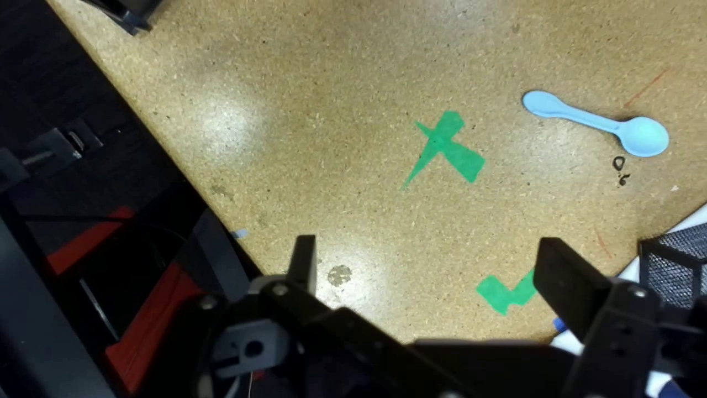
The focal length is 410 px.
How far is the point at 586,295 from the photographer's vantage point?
12.7 cm

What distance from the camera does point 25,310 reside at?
229 mm

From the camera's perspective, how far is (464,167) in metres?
0.339

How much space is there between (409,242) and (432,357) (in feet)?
0.855

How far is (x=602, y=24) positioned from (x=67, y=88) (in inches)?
39.47

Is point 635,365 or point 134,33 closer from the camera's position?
point 635,365

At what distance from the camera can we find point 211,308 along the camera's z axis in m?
0.104

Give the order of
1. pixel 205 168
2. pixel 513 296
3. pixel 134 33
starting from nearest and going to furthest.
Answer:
pixel 134 33
pixel 205 168
pixel 513 296

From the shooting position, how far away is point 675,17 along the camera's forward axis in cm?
33.9

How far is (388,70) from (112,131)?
2.675ft

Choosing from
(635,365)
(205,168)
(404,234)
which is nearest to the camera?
(635,365)

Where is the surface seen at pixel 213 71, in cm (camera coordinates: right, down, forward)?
(-9.9, -9.2, 28.7)

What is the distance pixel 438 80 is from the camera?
0.318 metres

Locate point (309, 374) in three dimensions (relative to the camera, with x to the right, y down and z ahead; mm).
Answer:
(-10, 42, 97)

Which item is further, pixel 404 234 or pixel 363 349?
pixel 404 234

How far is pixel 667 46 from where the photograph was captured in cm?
34.4

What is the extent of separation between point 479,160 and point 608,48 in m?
0.140

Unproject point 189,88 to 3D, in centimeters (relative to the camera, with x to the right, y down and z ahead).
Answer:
(-11.6, -8.0, 28.7)

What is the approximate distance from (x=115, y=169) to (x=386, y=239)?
814 mm

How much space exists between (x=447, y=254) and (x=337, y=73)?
0.179 m

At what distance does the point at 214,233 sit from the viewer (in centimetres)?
89.2

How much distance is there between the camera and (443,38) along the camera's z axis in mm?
311
